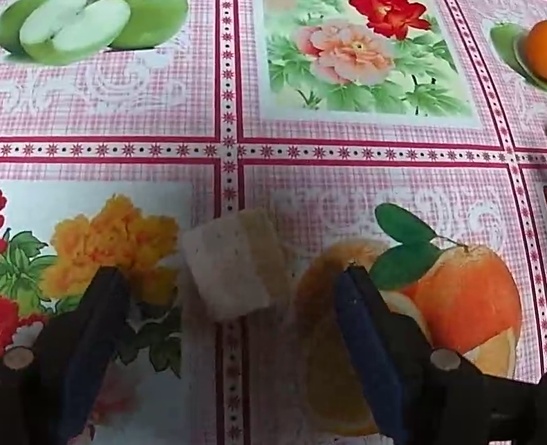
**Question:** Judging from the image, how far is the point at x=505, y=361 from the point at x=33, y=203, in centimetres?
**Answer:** 17.6 centimetres

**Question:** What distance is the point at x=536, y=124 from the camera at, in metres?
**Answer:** 0.173 metres

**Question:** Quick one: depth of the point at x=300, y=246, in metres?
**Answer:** 0.136 metres

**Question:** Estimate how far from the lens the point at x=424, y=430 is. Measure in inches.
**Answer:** 2.9 inches

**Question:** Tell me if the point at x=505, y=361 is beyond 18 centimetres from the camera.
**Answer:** No

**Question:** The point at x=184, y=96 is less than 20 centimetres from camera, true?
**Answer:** Yes

